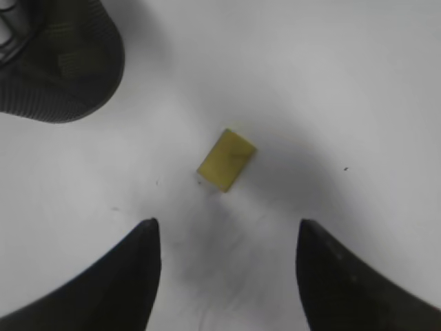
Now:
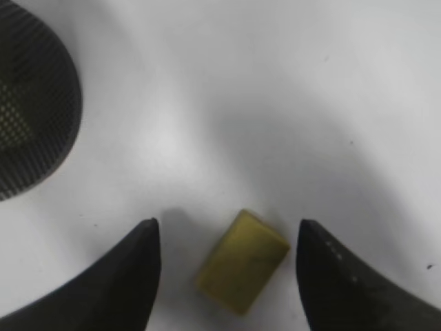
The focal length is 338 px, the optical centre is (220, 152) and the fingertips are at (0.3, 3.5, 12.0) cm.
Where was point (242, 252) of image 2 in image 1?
[225, 151]
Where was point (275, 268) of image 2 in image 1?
[247, 162]
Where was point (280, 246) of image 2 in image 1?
[249, 147]
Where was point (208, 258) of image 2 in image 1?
[204, 160]
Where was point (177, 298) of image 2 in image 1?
[184, 187]
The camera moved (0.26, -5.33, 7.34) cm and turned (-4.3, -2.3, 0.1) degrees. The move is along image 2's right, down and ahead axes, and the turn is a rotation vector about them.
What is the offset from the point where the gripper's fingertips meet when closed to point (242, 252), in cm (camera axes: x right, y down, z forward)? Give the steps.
Same point in image 1: (225, 151)
Lens distortion: small
With the camera's turn undone = (225, 151) rotated by (4.3, 2.3, -0.1) degrees = (239, 126)
Disparity in y = 126 - 252 = -126 px
Pixels from centre = 126 - 152 = -26 px
Depth = (focal length * move down - pixels from centre * move ahead) / disparity = (338 * (-5.33) - (-26) * 7.34) / (-126) = (-1801.54 - (-190.84)) / (-126) = -1610.7 / (-126) = 12.8 cm
Right of the camera = (x - centre x) * depth / focal length = (242 - 220) * 12.8 / 338 = 0.8 cm
Down from the camera = (y - centre y) * depth / focal length = (252 - 152) * 12.8 / 338 = 3.8 cm
Offset = (right, down, depth) - fingertips = (0.8, 3.8, 12.8) - (0.3, 3.5, 12.0) = (0.5, 0.3, 0.8) cm
Between the fingers? maybe
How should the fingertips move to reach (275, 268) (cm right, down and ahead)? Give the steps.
Same point in image 1: (247, 162)
Lens distortion: small
With the camera's turn undone = (247, 162) rotated by (4.3, 2.3, -0.1) degrees = (261, 137)
Disparity in y = 137 - 268 = -131 px
Pixels from centre = 137 - 152 = -15 px
Depth = (focal length * move down - pixels from centre * move ahead) / disparity = (338 * (-5.33) - (-15) * 7.34) / (-131) = (-1801.54 - (-110.1)) / (-131) = -1691.44 / (-131) = 12.9 cm
Right of the camera = (x - centre x) * depth / focal length = (275 - 220) * 12.9 / 338 = 2.1 cm
Down from the camera = (y - centre y) * depth / focal length = (268 - 152) * 12.9 / 338 = 4.4 cm
Offset = (right, down, depth) - fingertips = (2.1, 4.4, 12.9) - (0.3, 3.5, 12.0) = (1.8, 0.9, 0.9) cm
Between the fingers? maybe
